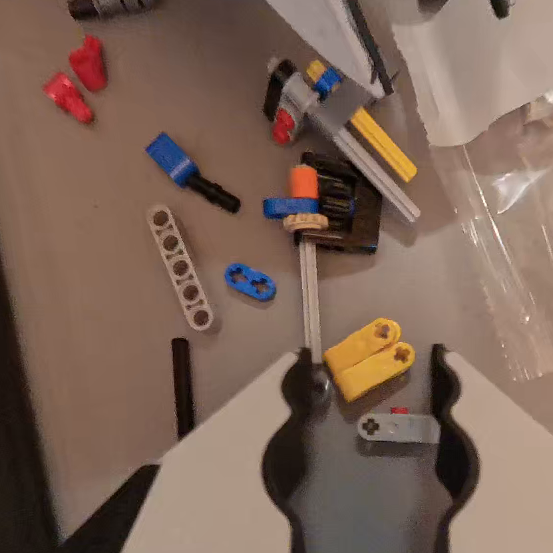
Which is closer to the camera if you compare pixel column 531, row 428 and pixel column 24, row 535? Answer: pixel column 531, row 428
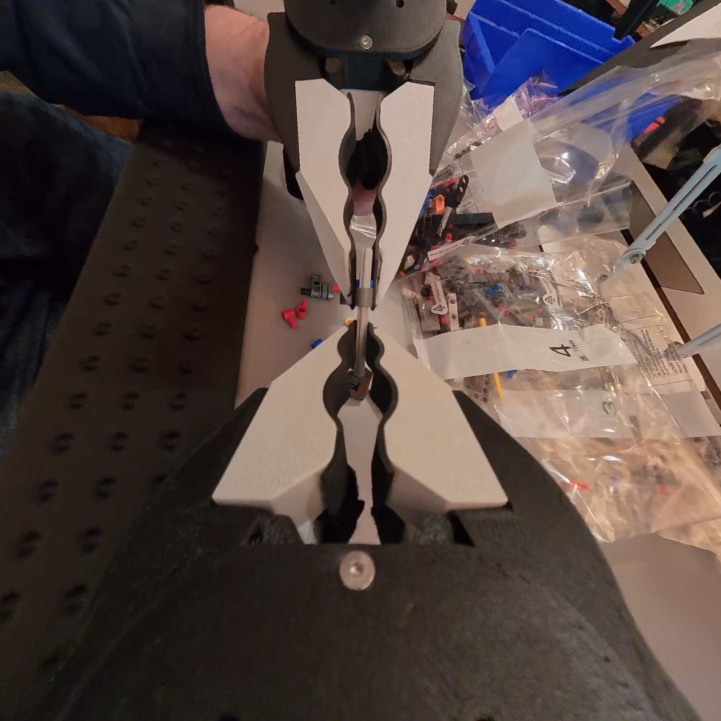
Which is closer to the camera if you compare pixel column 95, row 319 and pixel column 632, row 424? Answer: pixel column 95, row 319
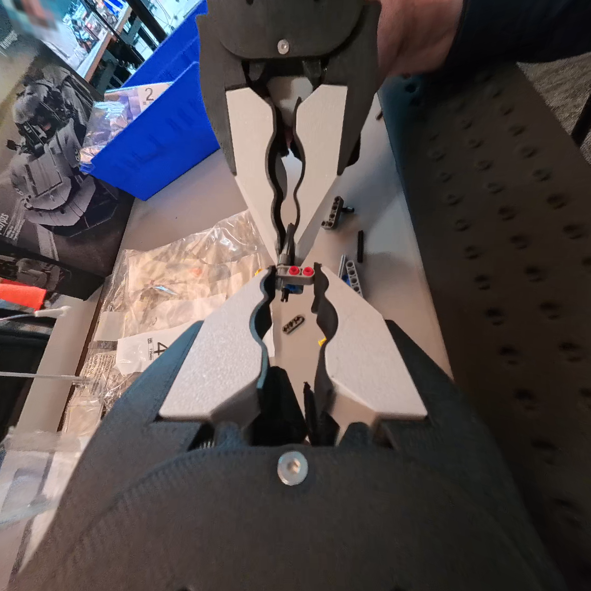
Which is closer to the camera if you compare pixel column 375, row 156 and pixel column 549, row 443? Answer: pixel column 549, row 443
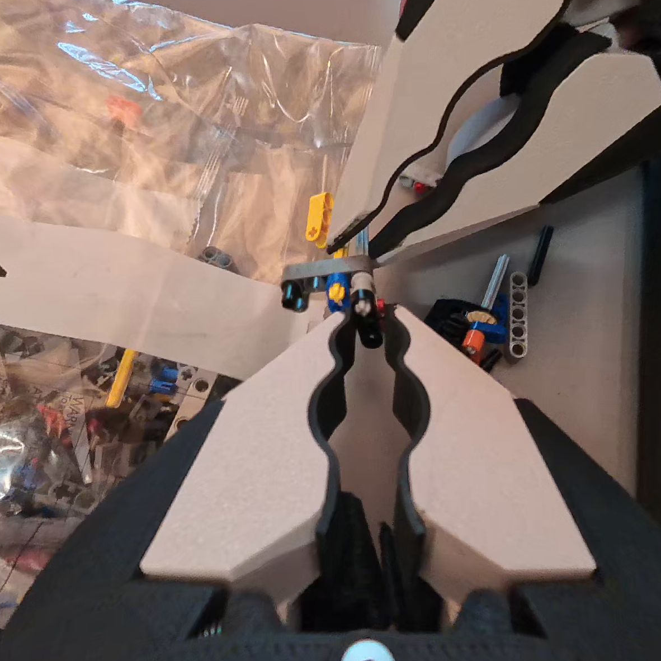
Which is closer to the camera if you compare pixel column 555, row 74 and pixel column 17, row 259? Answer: pixel column 555, row 74
